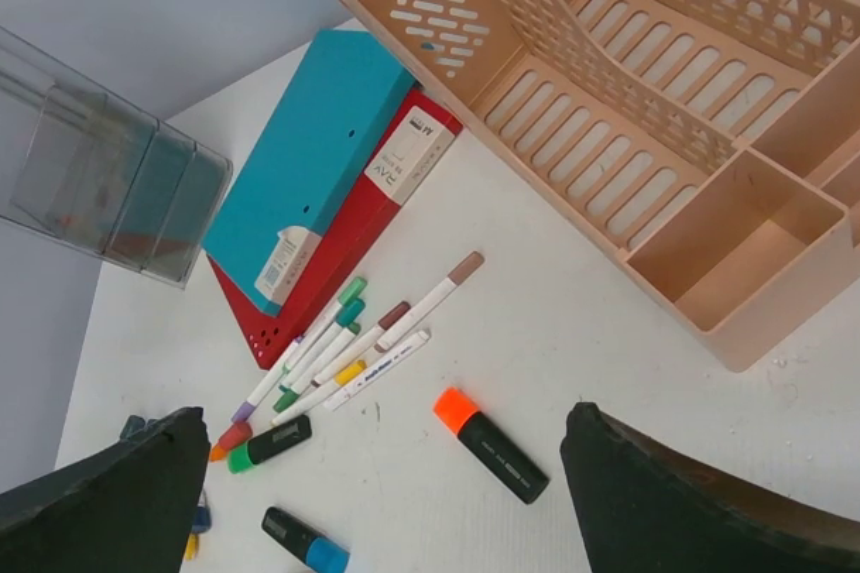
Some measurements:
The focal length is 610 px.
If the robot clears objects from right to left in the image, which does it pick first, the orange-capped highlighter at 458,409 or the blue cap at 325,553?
The orange-capped highlighter.
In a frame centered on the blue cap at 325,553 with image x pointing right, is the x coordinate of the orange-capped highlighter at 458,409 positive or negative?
Positive.
